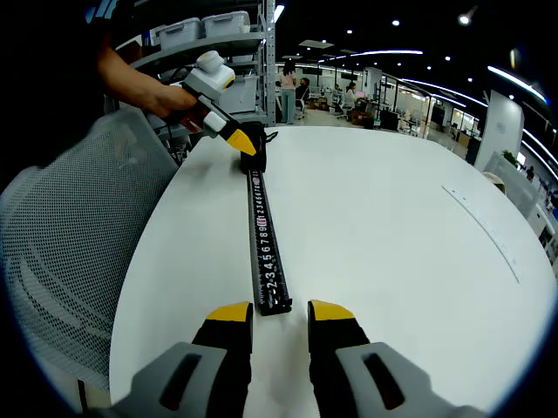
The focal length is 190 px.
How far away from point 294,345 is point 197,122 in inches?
13.61

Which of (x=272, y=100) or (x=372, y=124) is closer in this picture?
(x=272, y=100)

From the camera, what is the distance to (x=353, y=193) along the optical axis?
0.27 metres

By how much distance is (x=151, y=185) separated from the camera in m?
0.29

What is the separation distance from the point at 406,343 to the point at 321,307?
10.0 cm

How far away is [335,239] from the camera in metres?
0.20

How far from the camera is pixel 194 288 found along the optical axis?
0.15 m

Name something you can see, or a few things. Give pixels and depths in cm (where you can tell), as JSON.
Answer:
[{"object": "end hook", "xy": [275, 305], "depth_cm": 12.7}, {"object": "grey mesh chair", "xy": [70, 244]}]

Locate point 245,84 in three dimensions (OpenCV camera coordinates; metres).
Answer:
(-0.240, -0.861, 0.965)

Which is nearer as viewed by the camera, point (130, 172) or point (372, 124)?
point (130, 172)

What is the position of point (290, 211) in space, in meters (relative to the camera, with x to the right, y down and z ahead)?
(0.011, -0.005, 0.235)

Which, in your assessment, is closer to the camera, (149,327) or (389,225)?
(149,327)

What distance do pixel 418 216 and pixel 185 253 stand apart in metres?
0.32

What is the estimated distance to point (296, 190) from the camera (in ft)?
0.90

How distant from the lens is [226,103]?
3.382 feet

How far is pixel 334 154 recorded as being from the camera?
392 mm

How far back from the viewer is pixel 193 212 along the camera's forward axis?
0.24 metres

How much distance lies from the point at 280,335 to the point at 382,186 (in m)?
0.28
